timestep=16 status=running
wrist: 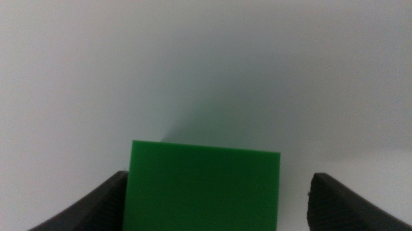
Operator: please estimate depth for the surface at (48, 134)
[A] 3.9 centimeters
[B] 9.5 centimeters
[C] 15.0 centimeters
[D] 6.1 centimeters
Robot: [C] 15.0 centimeters
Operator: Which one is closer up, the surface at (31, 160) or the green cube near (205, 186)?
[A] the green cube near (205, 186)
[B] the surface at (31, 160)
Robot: [A] the green cube near (205, 186)
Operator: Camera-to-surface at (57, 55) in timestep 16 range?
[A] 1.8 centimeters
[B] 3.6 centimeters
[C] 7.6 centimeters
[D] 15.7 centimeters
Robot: [D] 15.7 centimeters
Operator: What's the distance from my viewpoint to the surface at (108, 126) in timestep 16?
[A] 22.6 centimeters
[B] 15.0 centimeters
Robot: [B] 15.0 centimeters
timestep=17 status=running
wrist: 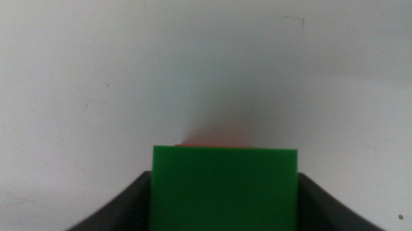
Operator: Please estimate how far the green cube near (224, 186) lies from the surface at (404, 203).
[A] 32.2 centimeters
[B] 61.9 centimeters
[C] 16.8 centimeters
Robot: [C] 16.8 centimeters
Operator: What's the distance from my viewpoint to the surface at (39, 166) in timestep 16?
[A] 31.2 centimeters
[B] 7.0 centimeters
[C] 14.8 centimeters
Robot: [C] 14.8 centimeters
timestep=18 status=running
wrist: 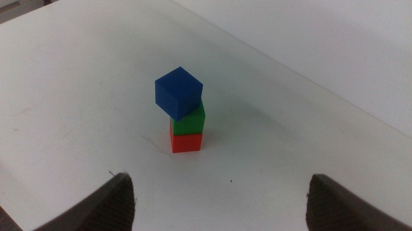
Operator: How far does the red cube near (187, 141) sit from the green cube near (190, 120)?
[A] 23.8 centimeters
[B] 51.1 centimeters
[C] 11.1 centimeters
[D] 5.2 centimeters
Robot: [D] 5.2 centimeters
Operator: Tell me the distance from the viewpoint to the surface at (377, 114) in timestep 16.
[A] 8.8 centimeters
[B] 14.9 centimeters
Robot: [B] 14.9 centimeters
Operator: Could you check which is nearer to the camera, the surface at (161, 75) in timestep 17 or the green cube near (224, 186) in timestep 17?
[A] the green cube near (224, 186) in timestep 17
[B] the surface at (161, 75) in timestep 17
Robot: [A] the green cube near (224, 186) in timestep 17
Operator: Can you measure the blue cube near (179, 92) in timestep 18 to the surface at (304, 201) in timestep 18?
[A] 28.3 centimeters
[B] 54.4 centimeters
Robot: [A] 28.3 centimeters
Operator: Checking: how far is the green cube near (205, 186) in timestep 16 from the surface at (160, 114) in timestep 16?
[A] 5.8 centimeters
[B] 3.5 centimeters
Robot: [A] 5.8 centimeters
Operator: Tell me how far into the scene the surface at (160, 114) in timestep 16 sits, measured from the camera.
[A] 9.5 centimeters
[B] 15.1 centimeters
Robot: [B] 15.1 centimeters
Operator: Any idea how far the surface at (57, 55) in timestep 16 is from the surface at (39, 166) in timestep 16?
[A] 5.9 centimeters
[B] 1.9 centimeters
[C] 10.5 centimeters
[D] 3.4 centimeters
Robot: [A] 5.9 centimeters
